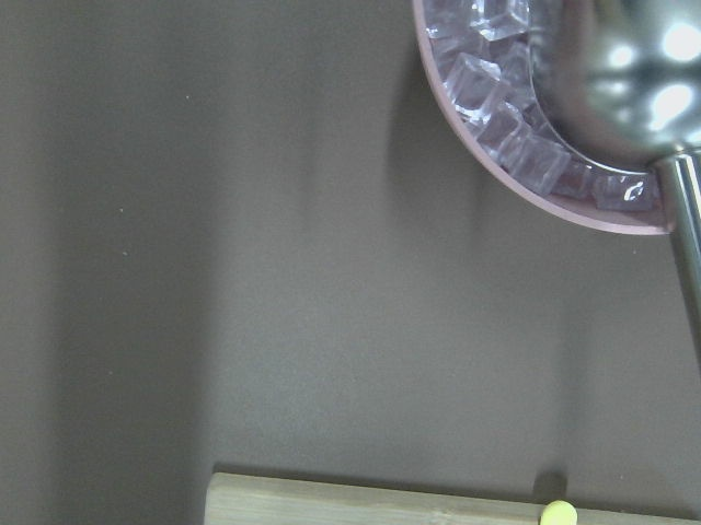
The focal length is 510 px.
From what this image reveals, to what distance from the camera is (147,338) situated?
1.007 ft

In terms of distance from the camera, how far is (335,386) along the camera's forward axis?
0.316m

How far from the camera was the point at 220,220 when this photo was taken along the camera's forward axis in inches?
11.68

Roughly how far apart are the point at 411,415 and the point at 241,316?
12.3cm

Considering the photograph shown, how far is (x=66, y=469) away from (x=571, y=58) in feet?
1.193

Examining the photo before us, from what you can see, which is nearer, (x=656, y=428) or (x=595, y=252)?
(x=595, y=252)

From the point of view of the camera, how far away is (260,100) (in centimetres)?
28.6

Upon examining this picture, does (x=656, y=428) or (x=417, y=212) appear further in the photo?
(x=656, y=428)

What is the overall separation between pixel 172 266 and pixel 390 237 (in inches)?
5.14

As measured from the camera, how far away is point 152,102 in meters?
0.284

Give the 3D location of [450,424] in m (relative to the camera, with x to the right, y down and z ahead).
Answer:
(0.063, 0.105, 0.323)

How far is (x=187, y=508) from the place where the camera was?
326 millimetres

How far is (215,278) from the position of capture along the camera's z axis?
0.302m

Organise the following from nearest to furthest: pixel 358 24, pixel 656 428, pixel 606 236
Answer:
1. pixel 358 24
2. pixel 606 236
3. pixel 656 428

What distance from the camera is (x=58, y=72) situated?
11.02 inches

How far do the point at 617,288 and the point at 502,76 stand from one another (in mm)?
163

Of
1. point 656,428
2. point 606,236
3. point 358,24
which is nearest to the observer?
point 358,24

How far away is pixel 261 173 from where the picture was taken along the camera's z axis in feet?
0.961

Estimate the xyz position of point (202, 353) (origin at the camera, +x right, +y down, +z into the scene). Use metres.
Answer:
(-0.092, 0.057, 0.310)

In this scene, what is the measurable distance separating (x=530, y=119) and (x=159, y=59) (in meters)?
0.201

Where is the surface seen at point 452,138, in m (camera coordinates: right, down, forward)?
(0.059, -0.071, 0.294)

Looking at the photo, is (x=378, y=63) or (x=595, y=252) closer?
(x=378, y=63)

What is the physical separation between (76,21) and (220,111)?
9.0cm
